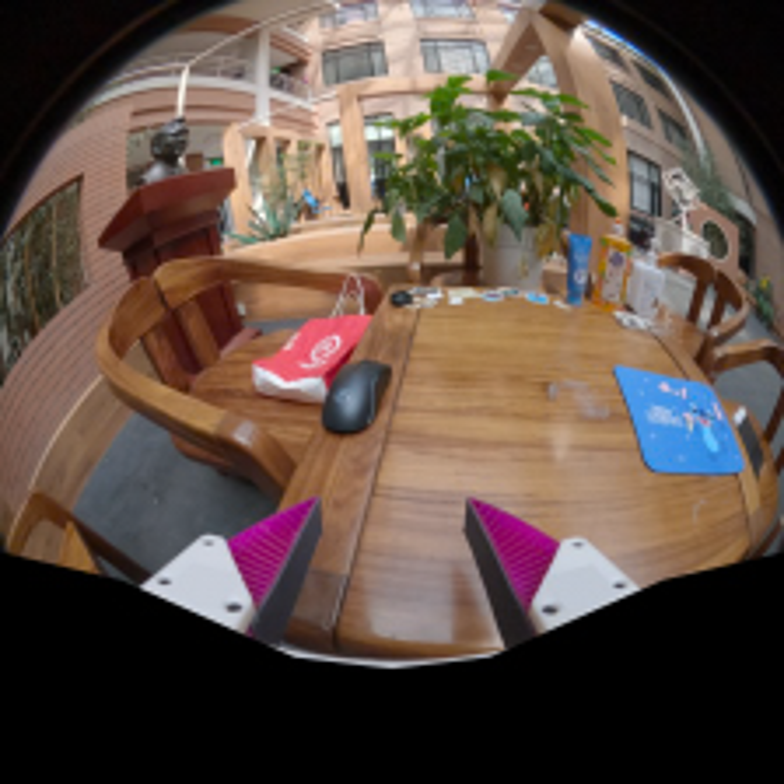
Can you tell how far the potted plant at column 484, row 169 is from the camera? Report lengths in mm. 747
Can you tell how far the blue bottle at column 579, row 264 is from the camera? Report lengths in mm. 516
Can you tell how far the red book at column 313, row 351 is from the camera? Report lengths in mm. 745
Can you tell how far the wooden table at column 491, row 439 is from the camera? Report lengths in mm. 308
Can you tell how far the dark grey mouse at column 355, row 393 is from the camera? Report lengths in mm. 340
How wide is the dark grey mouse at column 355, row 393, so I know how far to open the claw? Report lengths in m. 0.060
